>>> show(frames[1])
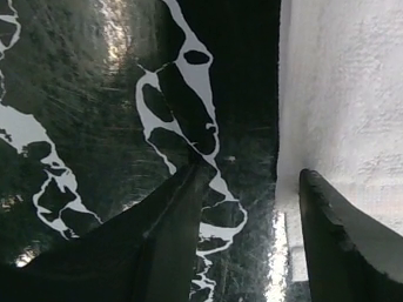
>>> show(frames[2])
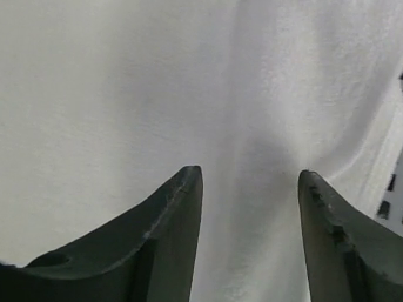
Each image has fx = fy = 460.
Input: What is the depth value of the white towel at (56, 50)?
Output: 6.1 in
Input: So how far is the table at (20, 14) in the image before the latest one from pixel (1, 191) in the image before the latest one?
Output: 2.6 in
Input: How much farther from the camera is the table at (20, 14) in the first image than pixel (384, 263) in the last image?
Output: 2.2 in
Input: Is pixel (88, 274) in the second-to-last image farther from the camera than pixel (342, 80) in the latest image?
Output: No
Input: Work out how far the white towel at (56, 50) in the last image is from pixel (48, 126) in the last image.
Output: 1.0 in
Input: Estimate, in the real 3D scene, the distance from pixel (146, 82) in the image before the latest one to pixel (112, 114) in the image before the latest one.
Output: 0.6 in
